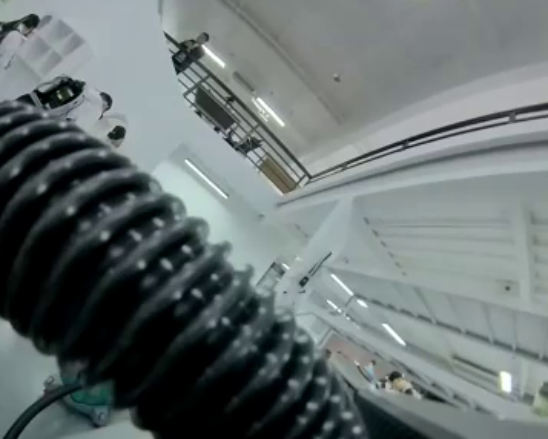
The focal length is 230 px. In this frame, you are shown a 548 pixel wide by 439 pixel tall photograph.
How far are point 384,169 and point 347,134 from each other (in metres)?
4.362

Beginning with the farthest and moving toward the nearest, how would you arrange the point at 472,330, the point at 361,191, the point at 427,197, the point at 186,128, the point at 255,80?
the point at 255,80
the point at 186,128
the point at 361,191
the point at 427,197
the point at 472,330

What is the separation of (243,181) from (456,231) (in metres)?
3.951

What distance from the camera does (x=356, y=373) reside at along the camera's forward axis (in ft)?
4.228

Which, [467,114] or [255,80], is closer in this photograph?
[467,114]

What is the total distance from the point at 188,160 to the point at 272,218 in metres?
2.252

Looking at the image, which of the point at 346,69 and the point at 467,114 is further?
the point at 346,69

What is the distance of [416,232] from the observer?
95.09 inches

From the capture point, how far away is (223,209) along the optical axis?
225.66 inches

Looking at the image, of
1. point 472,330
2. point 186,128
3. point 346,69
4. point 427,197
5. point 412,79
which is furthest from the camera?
point 346,69

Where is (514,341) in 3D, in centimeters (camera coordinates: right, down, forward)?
(137.2, 60.9, 77.8)

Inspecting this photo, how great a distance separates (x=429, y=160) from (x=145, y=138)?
297.8cm

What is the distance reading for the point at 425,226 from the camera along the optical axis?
2.224 m

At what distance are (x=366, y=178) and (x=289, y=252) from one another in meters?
4.270

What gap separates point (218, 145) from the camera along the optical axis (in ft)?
15.187

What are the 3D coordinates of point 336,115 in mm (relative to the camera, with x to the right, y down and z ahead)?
(1697, -2990, 6430)

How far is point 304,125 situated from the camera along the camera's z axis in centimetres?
769.9

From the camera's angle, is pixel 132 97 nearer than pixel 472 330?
No

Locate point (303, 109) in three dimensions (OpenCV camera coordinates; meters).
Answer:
(0.841, -3.454, 7.201)

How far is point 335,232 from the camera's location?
2.310 metres

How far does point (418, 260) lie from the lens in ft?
9.290

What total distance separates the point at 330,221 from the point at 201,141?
3405 millimetres

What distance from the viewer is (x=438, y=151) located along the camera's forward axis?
64.43 inches
